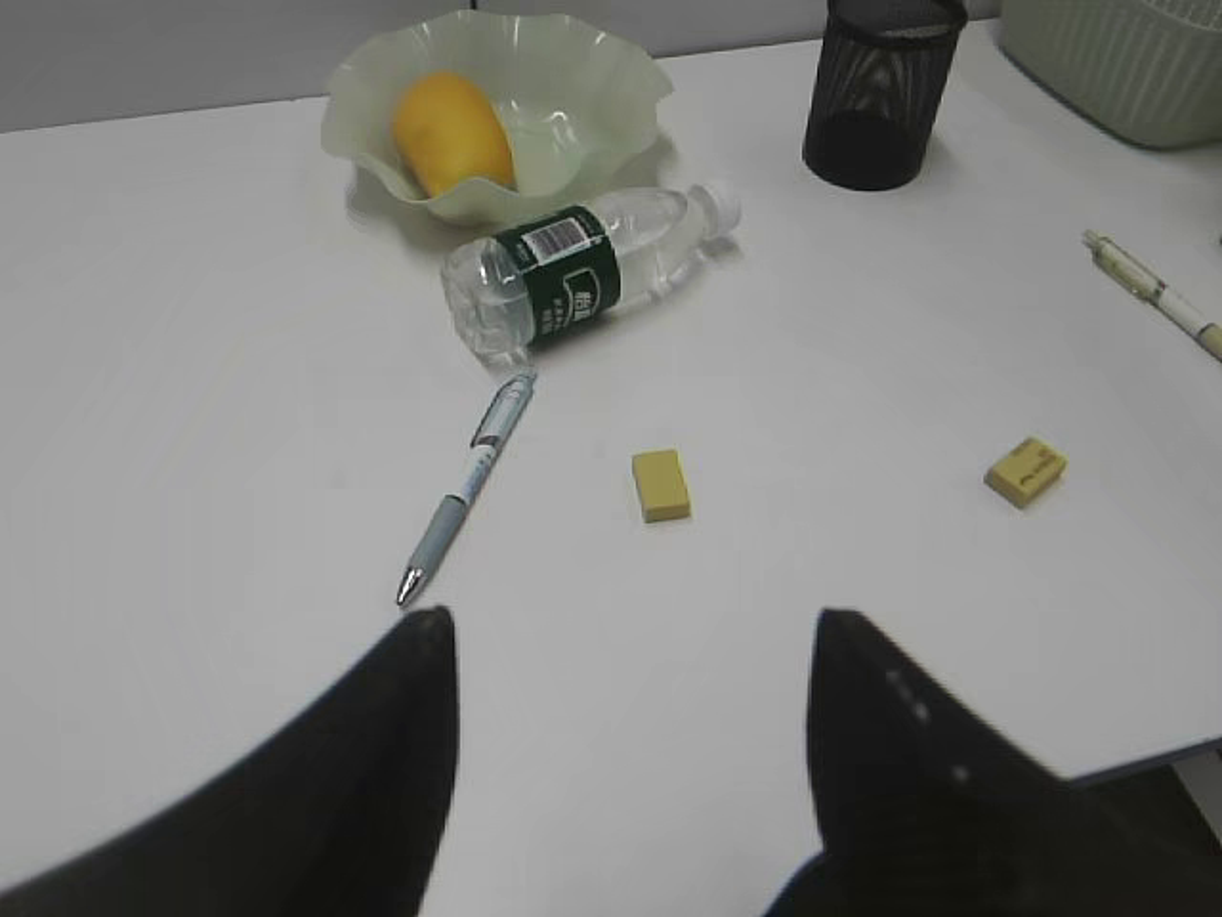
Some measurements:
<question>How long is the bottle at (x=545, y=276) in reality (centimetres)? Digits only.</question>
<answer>17</answer>
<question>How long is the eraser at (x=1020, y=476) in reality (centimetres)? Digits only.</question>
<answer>3</answer>
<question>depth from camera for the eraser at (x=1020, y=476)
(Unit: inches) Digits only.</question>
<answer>17</answer>
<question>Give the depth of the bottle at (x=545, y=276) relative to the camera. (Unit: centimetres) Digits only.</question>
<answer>47</answer>
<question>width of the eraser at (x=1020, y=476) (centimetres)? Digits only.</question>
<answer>2</answer>
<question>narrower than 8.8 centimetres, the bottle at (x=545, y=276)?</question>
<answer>Yes.</answer>
